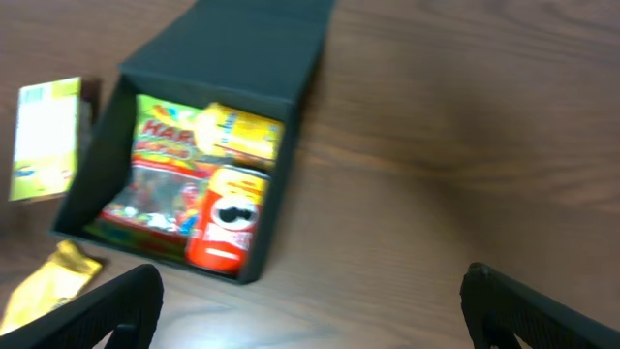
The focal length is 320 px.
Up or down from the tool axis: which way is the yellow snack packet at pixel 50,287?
down
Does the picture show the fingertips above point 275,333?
yes
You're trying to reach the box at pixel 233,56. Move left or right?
left
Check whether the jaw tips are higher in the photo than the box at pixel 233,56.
no
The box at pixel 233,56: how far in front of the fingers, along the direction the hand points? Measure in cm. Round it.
34 centimetres
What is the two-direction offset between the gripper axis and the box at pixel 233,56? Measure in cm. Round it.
left: 9 centimetres and up: 4 centimetres
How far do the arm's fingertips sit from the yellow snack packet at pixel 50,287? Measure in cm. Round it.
38 centimetres
